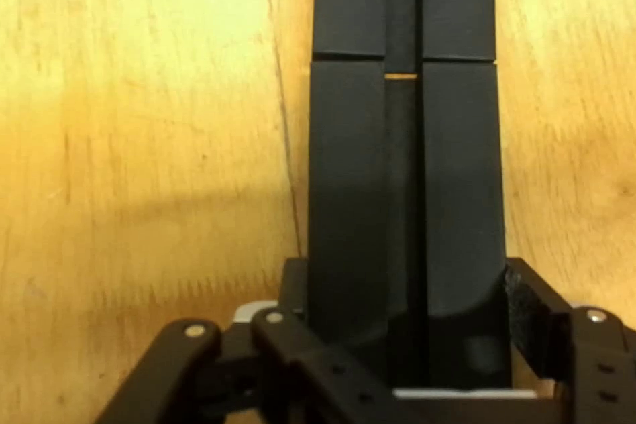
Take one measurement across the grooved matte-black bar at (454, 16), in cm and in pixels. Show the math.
True span: about 2.5 cm
Edge pixels: (422, 16), (494, 16)
Span in the image = 494 - 422 = 72 px
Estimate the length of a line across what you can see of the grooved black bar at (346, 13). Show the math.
True span: about 2.4 cm
Edge pixels: (315, 13), (385, 14)
Span in the image = sqrt((385 - 315)^2 + (14 - 13)^2) = 70 px
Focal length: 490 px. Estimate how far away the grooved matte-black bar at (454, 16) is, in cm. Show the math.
Distance from the camera = focal length * true span / span in the image = 490 * 2.5 / 72 = 17.0 cm
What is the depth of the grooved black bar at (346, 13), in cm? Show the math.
Distance from the camera = focal length * true span / span in the image = 490 * 2.4 / 70 = 16.8 cm
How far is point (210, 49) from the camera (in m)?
0.181
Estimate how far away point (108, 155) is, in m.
0.174
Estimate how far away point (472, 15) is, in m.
0.171
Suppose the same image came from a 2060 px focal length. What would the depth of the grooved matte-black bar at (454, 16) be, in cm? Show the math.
Distance from the camera = focal length * true span / span in the image = 2060 * 2.5 / 72 = 71.5 cm
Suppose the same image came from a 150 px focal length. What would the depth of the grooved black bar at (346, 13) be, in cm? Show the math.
Distance from the camera = focal length * true span / span in the image = 150 * 2.4 / 70 = 5.1 cm
